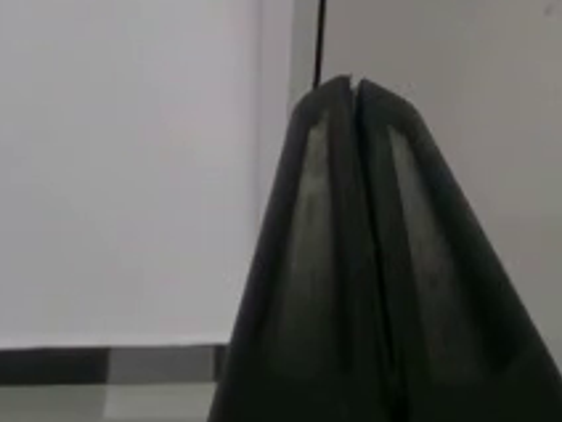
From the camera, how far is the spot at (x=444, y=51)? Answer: Around 10.8 inches.
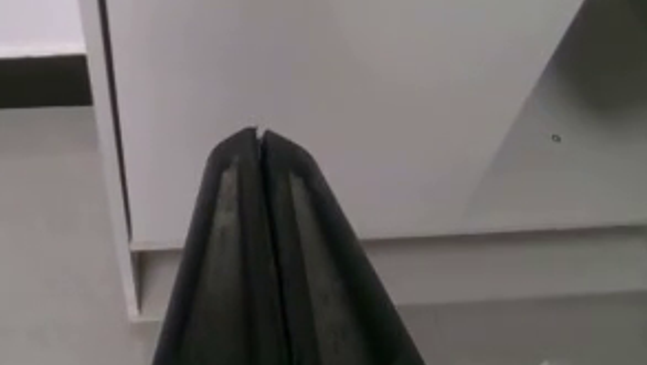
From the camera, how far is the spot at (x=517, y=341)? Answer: Around 23.1 inches.
